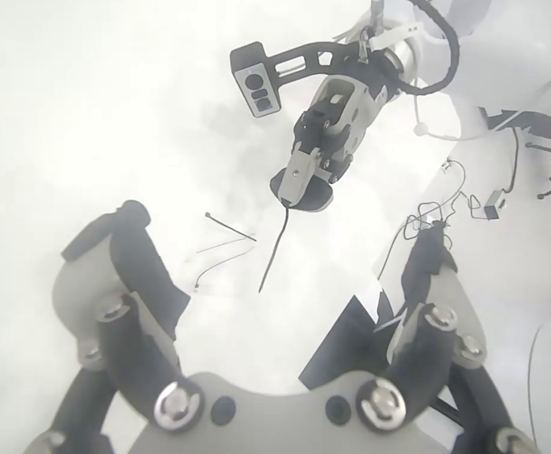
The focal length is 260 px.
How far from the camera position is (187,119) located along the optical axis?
1.121 feet

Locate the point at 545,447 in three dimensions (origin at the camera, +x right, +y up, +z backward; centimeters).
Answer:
(29.0, -23.6, -27.9)

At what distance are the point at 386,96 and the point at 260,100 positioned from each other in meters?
0.127

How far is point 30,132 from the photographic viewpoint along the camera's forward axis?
271 mm

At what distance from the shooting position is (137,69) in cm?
31.7

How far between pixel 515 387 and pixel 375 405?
394 millimetres

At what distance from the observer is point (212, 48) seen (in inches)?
14.19

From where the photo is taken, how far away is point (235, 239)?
367mm

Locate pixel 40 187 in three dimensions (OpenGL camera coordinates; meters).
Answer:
(-0.229, 0.039, -0.273)

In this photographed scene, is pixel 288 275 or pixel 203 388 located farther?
pixel 288 275

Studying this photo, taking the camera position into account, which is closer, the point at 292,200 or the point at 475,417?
the point at 475,417

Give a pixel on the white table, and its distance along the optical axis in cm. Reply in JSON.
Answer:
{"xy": [39, 87], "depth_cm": 27.6}

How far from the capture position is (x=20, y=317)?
26.3 cm

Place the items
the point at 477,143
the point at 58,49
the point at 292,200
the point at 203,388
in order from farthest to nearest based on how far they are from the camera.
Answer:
1. the point at 477,143
2. the point at 58,49
3. the point at 292,200
4. the point at 203,388

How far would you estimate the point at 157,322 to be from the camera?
0.086m

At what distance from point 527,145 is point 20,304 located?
11.800 ft

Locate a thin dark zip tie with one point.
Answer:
(273, 256)

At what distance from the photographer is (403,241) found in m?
1.587

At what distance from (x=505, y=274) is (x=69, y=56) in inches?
114.88
